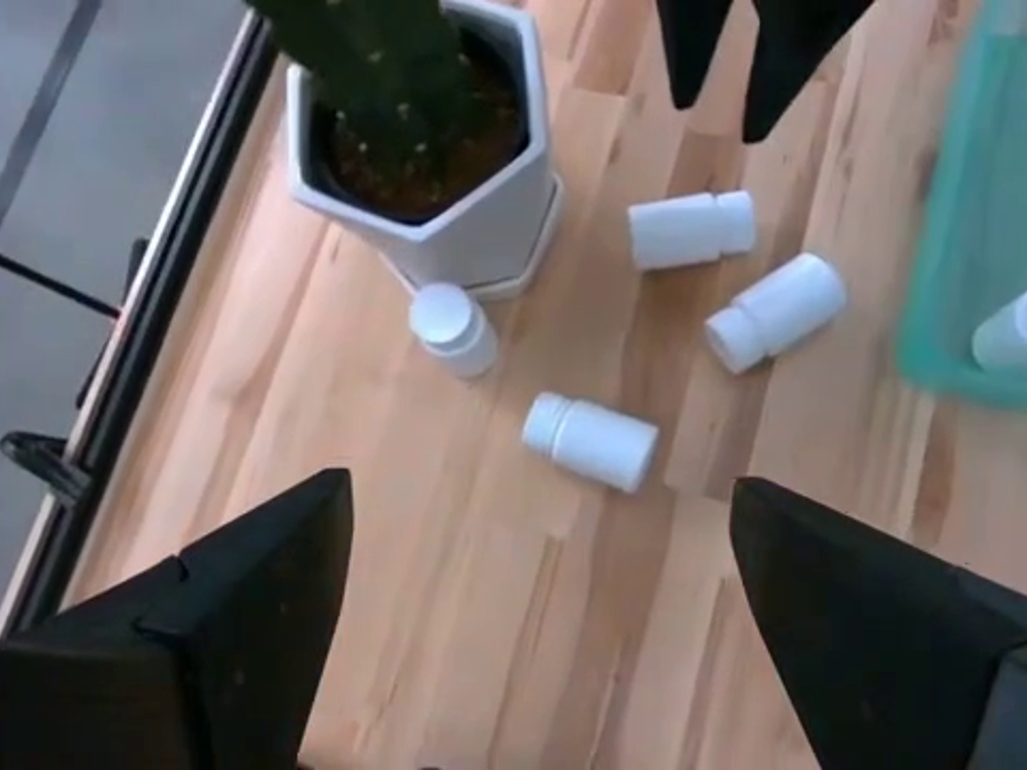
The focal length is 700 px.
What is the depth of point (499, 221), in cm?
35.5
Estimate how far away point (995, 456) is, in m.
0.38
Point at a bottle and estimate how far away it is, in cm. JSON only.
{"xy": [593, 439], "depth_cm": 38.4}
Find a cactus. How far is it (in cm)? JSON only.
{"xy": [379, 45], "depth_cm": 26.7}
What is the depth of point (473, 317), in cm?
38.6
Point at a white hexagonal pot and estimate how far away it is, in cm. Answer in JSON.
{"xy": [478, 247], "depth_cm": 37.1}
